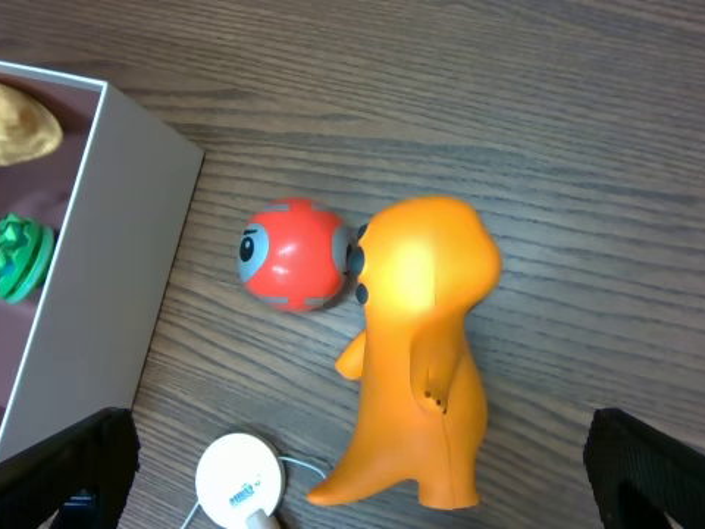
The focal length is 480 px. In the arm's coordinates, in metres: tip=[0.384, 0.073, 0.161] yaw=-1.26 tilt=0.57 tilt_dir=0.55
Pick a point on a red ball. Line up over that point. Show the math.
Red ball: pixel (294, 240)
Where the gripper would land: (393, 376)
Gap right in the image ≈ -0.047 m
Gap up in the image ≈ 0.060 m
Image right, in the arm's axes = (cos(yaw), sin(yaw)) = (cos(-1.26), sin(-1.26)) = (0.306, -0.952)
Image up, in the arm's axes = (-sin(yaw), cos(yaw)) = (0.952, 0.306)
Move = gap right × image right + gap up × image up = -0.047 × (0.306, -0.952) + 0.060 × (0.952, 0.306) = (0.043, 0.063) m
New position = tip + move = (0.384, 0.073) + (0.043, 0.063) = (0.427, 0.136) m
Length of the move = √(0.043² + 0.063²) = 0.076 m
Already lined up (within 0.02 m)? 0.076 ≥ 0.02, so no
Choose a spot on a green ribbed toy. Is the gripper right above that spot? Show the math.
Green ribbed toy: pixel (11, 266)
Where the gripper would land: (393, 376)
Gap right in the image ≈ -0.219 m
Gap up in the image ≈ 0.051 m
Image right, in the arm's axes = (cos(yaw), sin(yaw)) = (cos(-1.26), sin(-1.26)) = (0.306, -0.952)
Image up, in the arm's axes = (-sin(yaw), cos(yaw)) = (0.952, 0.306)
Move = gap right × image right + gap up × image up = -0.219 × (0.306, -0.952) + 0.051 × (0.952, 0.306) = (-0.018, 0.224) m
New position = tip + move = (0.384, 0.073) + (-0.018, 0.224) = (0.366, 0.297) m
Length of the move = √((-0.018)² + 0.224²) = 0.225 m
Lined up (within 0.02 m)? 0.225 ≥ 0.02, so no
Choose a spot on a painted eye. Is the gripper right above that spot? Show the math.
Painted eye: pixel (256, 241)
Where the gripper would land: (393, 376)
Gap right in the image ≈ -0.065 m
Gap up in the image ≈ 0.060 m
Image right, in the arm's axes = (cos(yaw), sin(yaw)) = (cos(-1.26), sin(-1.26)) = (0.306, -0.952)
Image up, in the arm's axes = (-sin(yaw), cos(yaw)) = (0.952, 0.306)
Move = gap right × image right + gap up × image up = -0.065 × (0.306, -0.952) + 0.060 × (0.952, 0.306) = (0.037, 0.080) m
New position = tip + move = (0.384, 0.073) + (0.037, 0.080) = (0.421, 0.153) m
Length of the move = √(0.037² + 0.080²) = 0.088 m
Lined up (within 0.02 m)? 0.088 ≥ 0.02, so no
